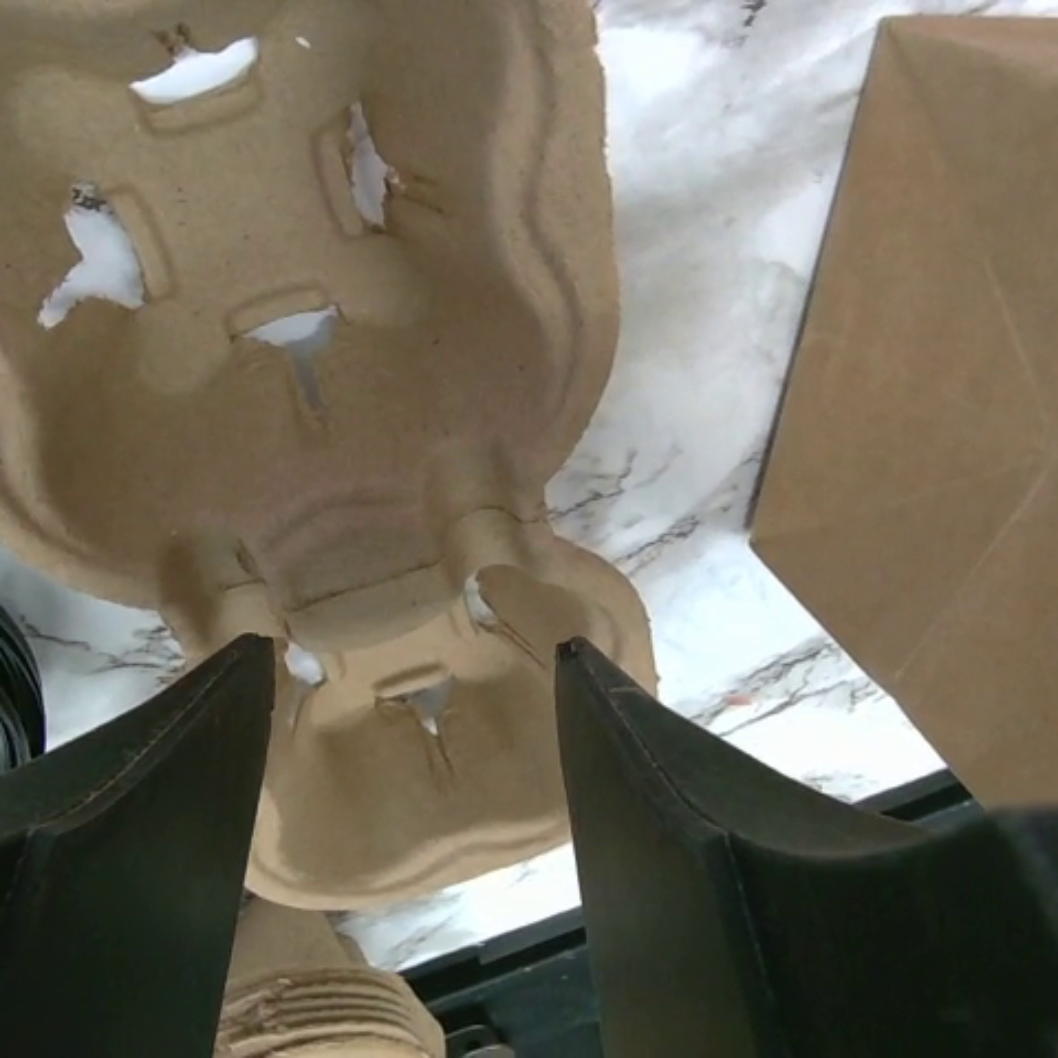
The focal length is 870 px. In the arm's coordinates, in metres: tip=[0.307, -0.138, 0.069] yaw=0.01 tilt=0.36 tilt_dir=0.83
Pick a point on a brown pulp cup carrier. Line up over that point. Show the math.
Brown pulp cup carrier: at (214, 479)
Where the gripper would land: (399, 609)
Error right in the picture ~ -0.029 m
Error up in the picture ~ 0.021 m
Picture right, in the arm's axes = (cos(yaw), sin(yaw)) = (cos(0.01), sin(0.01)) = (1.000, 0.010)
Picture up, in the arm's axes = (-sin(yaw), cos(yaw)) = (-0.010, 1.000)
Move = error right * picture right + error up * picture up = -0.029 * (1.000, 0.010) + 0.021 * (-0.010, 1.000) = (-0.029, 0.021) m
New position = tip + move = (0.307, -0.138) + (-0.029, 0.021) = (0.278, -0.117) m
Distance to move = sqrt((-0.029)**2 + 0.021**2) = 0.036 m
Already lined up (within 0.02 m)? 0.036 >= 0.02, so no
